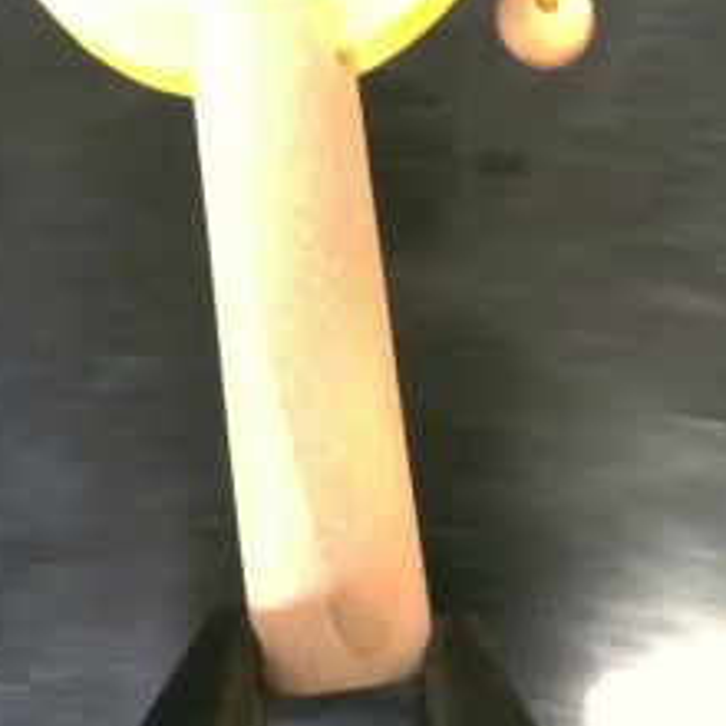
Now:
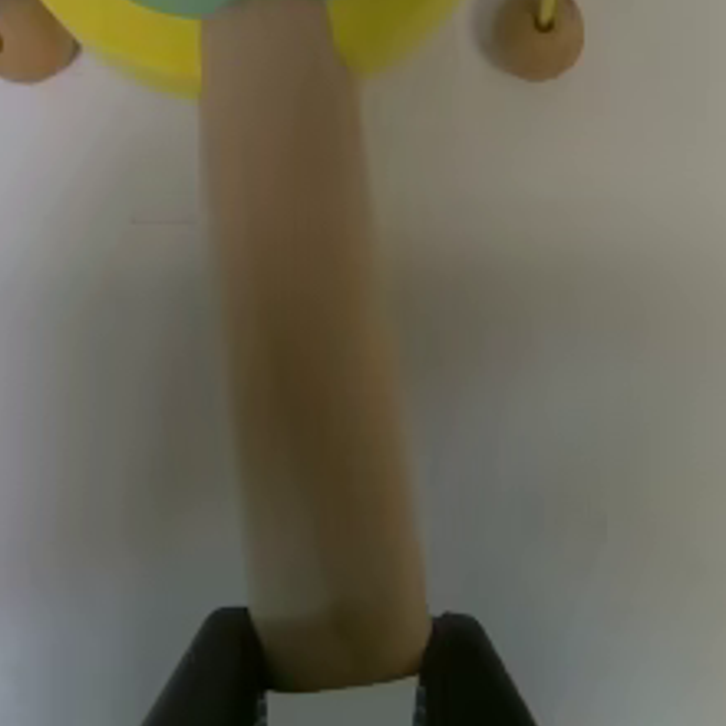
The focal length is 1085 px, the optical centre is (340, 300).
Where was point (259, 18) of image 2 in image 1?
moved
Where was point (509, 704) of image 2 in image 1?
on the gripper
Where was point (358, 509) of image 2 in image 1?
moved
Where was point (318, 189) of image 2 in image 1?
moved
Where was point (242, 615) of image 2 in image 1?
on the gripper
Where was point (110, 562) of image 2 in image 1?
out of view
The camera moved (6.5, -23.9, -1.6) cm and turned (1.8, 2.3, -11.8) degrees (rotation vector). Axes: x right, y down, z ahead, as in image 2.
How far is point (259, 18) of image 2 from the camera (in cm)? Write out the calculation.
Match in image 1: it moved, so can't triangulate
Depth ≈ 8.6 cm
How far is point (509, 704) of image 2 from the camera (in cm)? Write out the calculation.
Match in image 1: it moves with the camera, so can't triangulate
Depth ≈ 8.2 cm
